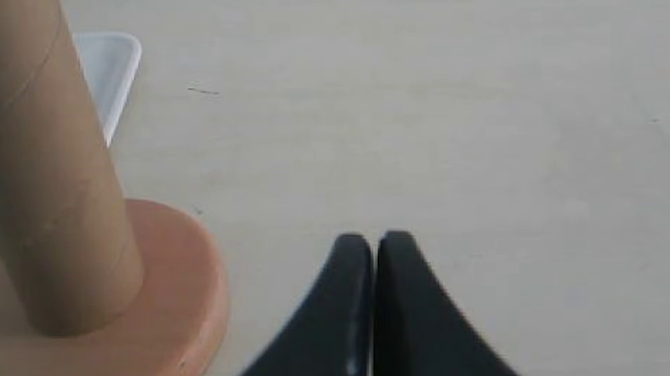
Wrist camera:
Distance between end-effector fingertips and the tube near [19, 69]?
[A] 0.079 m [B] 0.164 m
[B] 0.164 m
